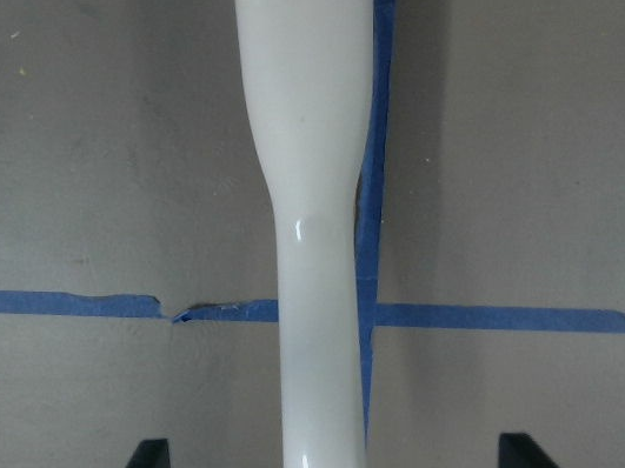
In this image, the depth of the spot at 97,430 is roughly 23.3 centimeters.
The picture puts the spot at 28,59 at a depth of 20.2 centimeters.
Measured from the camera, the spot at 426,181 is 21.4 centimeters away.
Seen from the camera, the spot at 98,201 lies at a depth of 21.3 centimeters.
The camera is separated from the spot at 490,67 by 20.6 centimeters.
